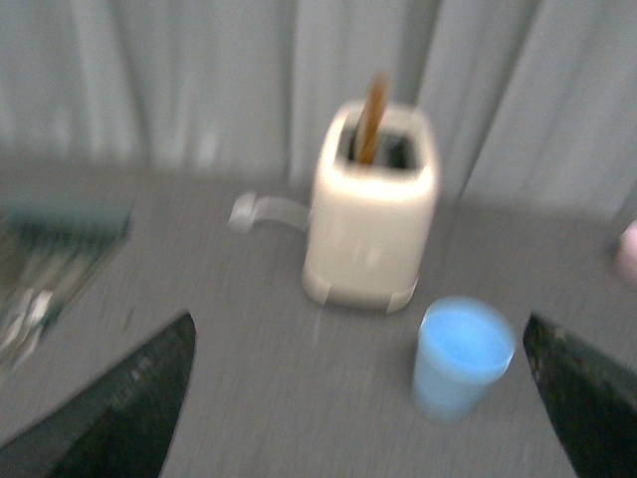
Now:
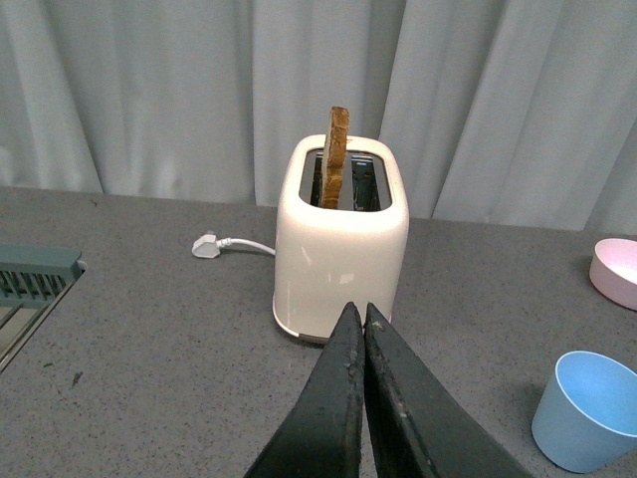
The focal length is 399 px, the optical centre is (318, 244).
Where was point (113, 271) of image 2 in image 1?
[159, 229]
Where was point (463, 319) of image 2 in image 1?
[485, 291]
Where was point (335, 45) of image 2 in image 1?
[376, 20]
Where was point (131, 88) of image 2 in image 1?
[179, 58]
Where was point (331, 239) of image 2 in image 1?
[364, 204]
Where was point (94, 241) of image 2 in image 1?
[141, 202]
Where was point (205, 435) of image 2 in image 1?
[240, 375]
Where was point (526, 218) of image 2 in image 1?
[557, 200]
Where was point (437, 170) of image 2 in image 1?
[470, 148]
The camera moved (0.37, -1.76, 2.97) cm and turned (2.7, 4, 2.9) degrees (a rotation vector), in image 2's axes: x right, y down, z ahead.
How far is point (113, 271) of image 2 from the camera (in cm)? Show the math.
In image 1: (159, 229)
Lens distortion: small
Corrected for the turn = (159, 229) rotated by (-2.7, -4, -2.9) degrees = (126, 257)
Shift in y = 257 - 271 = -14 px
Pixels from centre = 257 - 244 = 13 px
Depth = (focal length · move down - pixels from centre · move ahead) / shift = (399 · (-1.76) - 13 · 2.97) / (-14) = (-702.24 - 38.61) / (-14) = -740.85 / (-14) = 52.9 cm
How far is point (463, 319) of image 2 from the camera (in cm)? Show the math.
In image 1: (485, 291)
Lens distortion: small
Corrected for the turn = (485, 291) rotated by (-2.7, -4, -2.9) degrees = (457, 301)
Shift in y = 301 - 319 = -18 px
Pixels from centre = 301 - 244 = 57 px
Depth = (focal length · move down - pixels from centre · move ahead) / shift = (399 · (-1.76) - 57 · 2.97) / (-18) = (-702.24 - 169.29) / (-18) = -871.53 / (-18) = 48.4 cm
